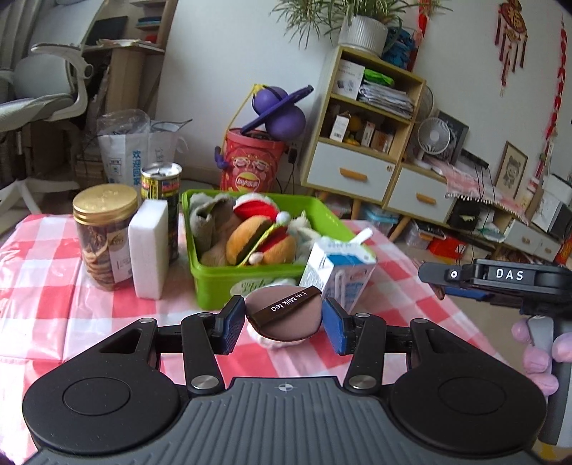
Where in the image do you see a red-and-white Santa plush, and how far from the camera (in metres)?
[256, 207], 0.368 metres

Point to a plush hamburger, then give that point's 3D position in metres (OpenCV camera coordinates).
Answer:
[261,241], at (-0.026, 0.000, 0.292)

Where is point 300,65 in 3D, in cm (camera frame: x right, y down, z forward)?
(7.4, -84.3, 108.2)

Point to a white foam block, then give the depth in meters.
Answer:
(148, 249), 0.253 meters

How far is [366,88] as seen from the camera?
0.910 m

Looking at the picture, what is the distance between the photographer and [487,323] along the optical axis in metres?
0.942

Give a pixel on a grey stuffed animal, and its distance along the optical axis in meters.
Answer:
[209,218], 0.299 meters

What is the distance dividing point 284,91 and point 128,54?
77.0 centimetres

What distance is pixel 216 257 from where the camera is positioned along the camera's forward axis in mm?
320

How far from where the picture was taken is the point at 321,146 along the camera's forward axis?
3.397 ft

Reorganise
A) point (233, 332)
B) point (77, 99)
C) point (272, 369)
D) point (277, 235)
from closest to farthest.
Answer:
1. point (233, 332)
2. point (272, 369)
3. point (277, 235)
4. point (77, 99)

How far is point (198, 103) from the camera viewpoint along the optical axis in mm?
1166

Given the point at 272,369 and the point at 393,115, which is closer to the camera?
the point at 272,369

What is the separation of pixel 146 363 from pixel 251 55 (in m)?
1.357

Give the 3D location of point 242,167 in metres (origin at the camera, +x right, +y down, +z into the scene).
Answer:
(-0.185, -0.321, 1.108)

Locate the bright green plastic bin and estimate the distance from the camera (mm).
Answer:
[247,281], 292 mm

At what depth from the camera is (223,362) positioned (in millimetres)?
250

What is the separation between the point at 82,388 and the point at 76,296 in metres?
0.295

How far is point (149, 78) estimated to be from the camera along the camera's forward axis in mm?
1096

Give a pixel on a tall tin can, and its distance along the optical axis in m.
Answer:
(161, 182), 0.289 m

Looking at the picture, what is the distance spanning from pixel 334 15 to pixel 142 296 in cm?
125.4

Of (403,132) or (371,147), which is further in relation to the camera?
(371,147)

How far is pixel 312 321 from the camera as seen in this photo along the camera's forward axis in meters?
0.149
